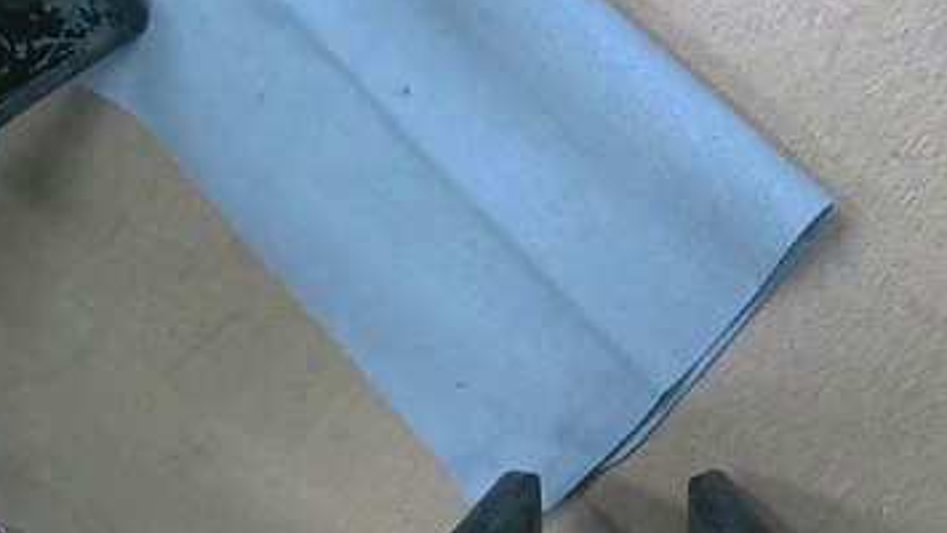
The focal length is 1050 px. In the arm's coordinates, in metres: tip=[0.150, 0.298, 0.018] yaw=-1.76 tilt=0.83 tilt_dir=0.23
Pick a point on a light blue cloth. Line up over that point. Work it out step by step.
Light blue cloth: at (494, 190)
Spot straight below the gripper: (636, 483)
Error right in the image ≈ -0.022 m
Error up in the image ≈ 0.044 m
Image right, in the arm's axes = (cos(yaw), sin(yaw)) = (cos(-1.76), sin(-1.76)) = (-0.188, -0.982)
Image up, in the arm's axes = (-sin(yaw), cos(yaw)) = (0.982, -0.188)
Move = error right × image right + error up × image up = -0.022 × (-0.188, -0.982) + 0.044 × (0.982, -0.188) = (0.047, 0.013) m
Target = tip + move = (0.150, 0.298) + (0.047, 0.013) = (0.197, 0.311) m
Distance to move = √(0.047² + 0.013²) = 0.049 m
Lined up before the move (within 0.02 m)? 0.049 ≥ 0.02, so no
